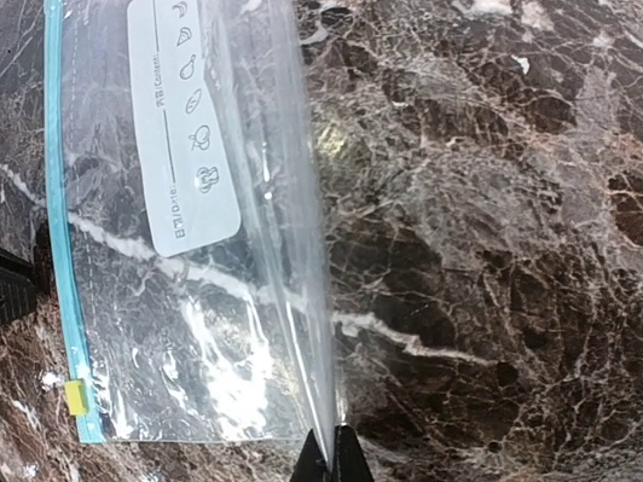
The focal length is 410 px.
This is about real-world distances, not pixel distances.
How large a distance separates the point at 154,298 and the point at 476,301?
102 millimetres

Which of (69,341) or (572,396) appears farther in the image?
(69,341)

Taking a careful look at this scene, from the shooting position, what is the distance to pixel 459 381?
97 mm

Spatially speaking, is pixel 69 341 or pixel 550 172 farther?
pixel 69 341

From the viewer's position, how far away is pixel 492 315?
0.095m

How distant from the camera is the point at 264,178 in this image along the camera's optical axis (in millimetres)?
119

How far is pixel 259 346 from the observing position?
0.118 m

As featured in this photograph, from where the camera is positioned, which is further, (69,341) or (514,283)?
(69,341)

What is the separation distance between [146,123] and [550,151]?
0.131 m

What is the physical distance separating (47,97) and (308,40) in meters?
0.142

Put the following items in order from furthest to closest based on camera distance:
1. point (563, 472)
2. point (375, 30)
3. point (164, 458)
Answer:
point (164, 458) → point (375, 30) → point (563, 472)

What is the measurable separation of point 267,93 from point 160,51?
5.5 cm

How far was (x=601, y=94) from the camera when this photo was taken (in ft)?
0.281

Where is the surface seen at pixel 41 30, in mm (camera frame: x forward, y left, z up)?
(178, 160, 118)

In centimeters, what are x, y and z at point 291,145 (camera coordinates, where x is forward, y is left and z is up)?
(11.6, 0.9, 2.7)

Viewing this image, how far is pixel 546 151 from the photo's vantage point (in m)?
0.091

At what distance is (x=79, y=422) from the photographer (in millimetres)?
150

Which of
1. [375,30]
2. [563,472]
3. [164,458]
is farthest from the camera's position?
[164,458]

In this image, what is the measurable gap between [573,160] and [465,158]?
28 millimetres

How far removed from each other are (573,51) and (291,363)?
116 millimetres

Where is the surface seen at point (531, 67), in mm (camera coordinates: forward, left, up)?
(93, -55, 46)

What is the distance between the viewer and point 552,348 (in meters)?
0.089

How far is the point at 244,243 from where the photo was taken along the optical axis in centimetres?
12.0
